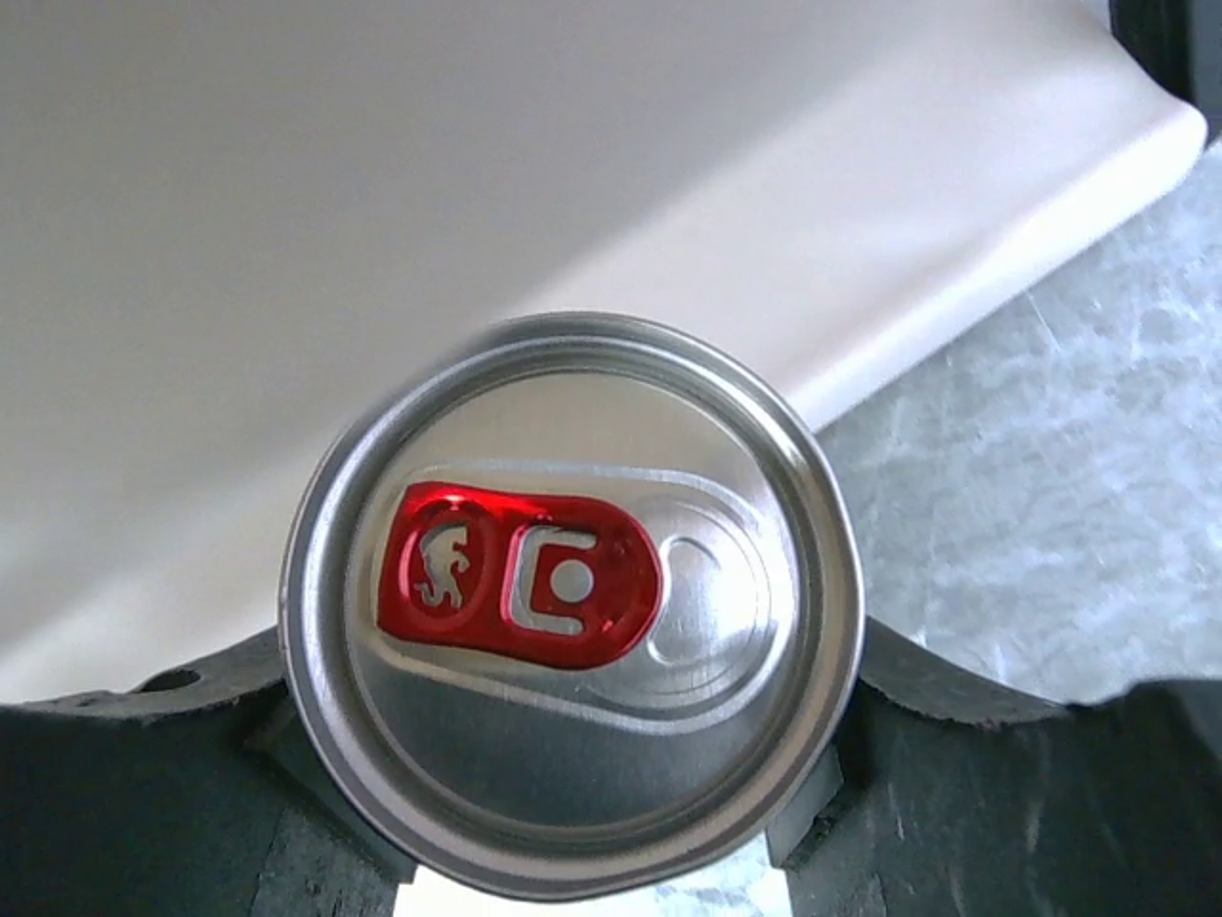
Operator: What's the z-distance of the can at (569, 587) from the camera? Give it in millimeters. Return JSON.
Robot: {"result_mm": 73}
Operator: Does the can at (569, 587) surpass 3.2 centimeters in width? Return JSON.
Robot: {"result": true}
